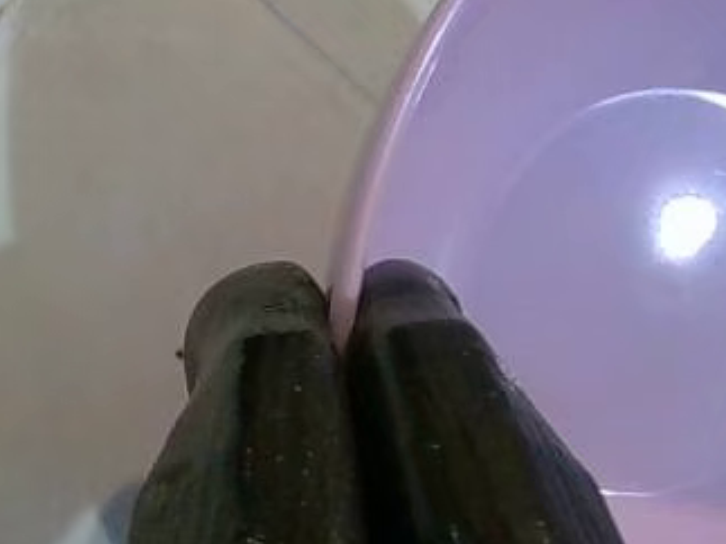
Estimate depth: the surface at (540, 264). Somewhere near 131mm.
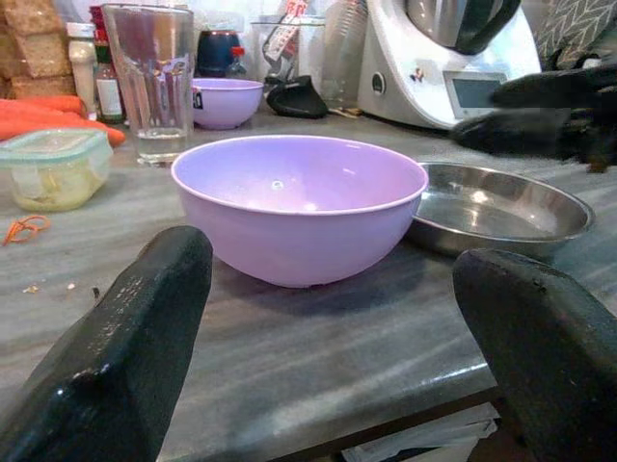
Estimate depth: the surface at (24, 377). Somewhere near 156mm.
